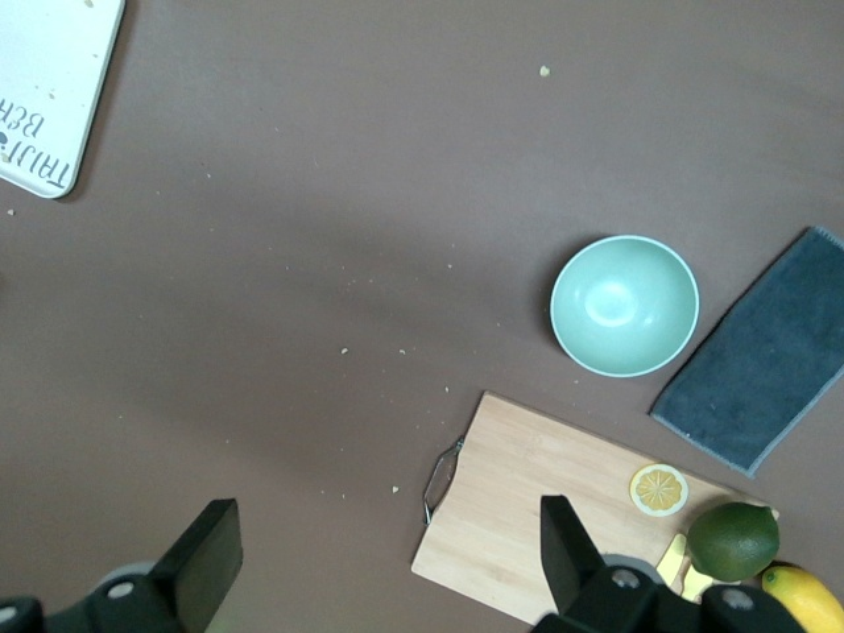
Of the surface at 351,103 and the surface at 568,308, the surface at 351,103 is lower.
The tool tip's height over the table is 39.7 centimetres.
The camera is 54.6 centimetres above the table.
